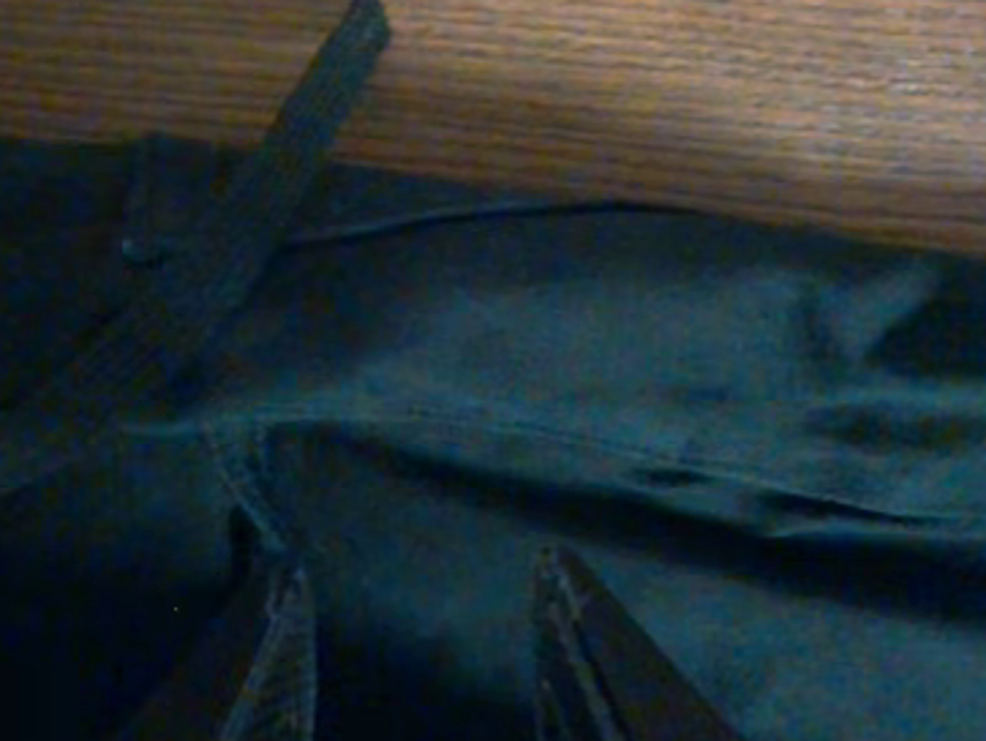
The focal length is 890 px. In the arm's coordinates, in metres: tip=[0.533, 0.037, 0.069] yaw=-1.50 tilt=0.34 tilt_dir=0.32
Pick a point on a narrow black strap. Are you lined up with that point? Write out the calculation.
Narrow black strap: at (238, 200)
Spot straight below the gripper: (452, 448)
Error right in the image ~ -0.028 m
Error up in the image ~ 0.041 m
Image right, in the arm's axes = (cos(yaw), sin(yaw)) = (cos(-1.50), sin(-1.50)) = (0.071, -0.997)
Image up, in the arm's axes = (-sin(yaw), cos(yaw)) = (0.997, 0.071)
Move = error right * image right + error up * image up = -0.028 * (0.071, -0.997) + 0.041 * (0.997, 0.071) = (0.039, 0.031) m
Target = tip + move = (0.533, 0.037) + (0.039, 0.031) = (0.572, 0.068) m
Distance to move = sqrt(0.039**2 + 0.031**2) = 0.050 m
Lined up (within 0.02 m)? 0.050 >= 0.02, so no
